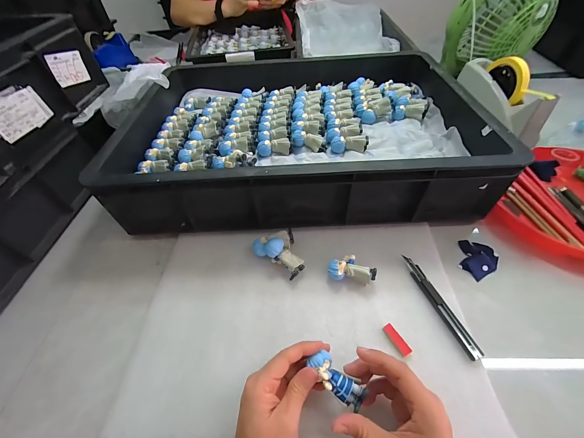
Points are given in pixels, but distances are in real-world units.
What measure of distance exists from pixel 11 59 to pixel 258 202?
383 millimetres

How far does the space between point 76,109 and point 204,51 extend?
0.556 metres

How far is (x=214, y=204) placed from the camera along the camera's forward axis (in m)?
0.381

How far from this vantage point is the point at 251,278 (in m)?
0.369

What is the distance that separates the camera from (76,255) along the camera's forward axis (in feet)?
1.366

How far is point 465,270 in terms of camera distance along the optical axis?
35.7 cm

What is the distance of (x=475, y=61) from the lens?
0.568 metres

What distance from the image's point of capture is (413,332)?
1.009ft

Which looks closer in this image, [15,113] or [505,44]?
[15,113]

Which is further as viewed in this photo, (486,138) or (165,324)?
(486,138)

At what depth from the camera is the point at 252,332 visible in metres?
0.322

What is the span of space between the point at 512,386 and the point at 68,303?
1.871ft

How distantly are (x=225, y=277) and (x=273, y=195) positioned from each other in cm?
13.9

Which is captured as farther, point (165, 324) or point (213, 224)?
point (213, 224)

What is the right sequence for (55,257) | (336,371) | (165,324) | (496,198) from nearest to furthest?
(336,371), (165,324), (496,198), (55,257)

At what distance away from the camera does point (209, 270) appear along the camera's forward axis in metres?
0.379

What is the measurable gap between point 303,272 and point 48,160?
1.456 ft

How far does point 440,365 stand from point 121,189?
17.58 inches

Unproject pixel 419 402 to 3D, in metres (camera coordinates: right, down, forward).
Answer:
(0.105, 0.151, 0.209)

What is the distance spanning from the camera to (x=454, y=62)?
0.661m

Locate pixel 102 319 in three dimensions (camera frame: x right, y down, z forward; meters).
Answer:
(-0.253, 0.134, 0.340)

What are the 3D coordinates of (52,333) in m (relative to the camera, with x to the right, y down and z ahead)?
(-0.309, 0.148, 0.328)

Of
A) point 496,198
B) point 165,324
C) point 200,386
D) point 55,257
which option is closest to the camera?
point 200,386
